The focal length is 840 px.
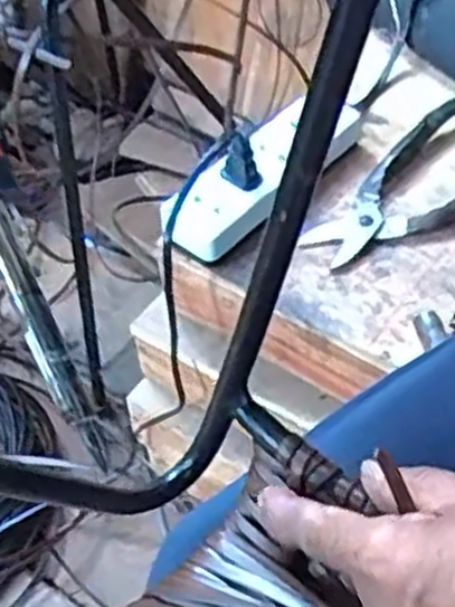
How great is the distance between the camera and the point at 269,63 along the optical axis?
1.138m

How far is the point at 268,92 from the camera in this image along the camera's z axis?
1154 millimetres

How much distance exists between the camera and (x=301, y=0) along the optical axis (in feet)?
3.577

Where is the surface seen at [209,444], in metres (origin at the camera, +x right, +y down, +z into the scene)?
(-0.008, 0.065, 0.378)

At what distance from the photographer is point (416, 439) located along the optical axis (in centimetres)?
38.8

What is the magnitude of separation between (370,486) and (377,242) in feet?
0.936

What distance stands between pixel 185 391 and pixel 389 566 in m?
0.364

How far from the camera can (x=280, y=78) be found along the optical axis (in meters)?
1.147

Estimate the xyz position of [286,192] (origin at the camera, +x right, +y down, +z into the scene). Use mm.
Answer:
(21, -37, 293)

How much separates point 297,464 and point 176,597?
8.8 centimetres

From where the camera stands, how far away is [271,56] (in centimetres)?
113.6

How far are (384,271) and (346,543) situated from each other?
1.004 feet

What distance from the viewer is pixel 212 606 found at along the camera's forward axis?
0.352 meters

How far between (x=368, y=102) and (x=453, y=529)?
0.467 metres

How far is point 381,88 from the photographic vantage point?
0.682 m

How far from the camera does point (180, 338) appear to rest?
23.70 inches

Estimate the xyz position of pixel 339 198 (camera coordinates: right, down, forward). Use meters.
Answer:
(0.080, -0.073, 0.605)

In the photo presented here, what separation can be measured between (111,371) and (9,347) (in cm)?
15.6
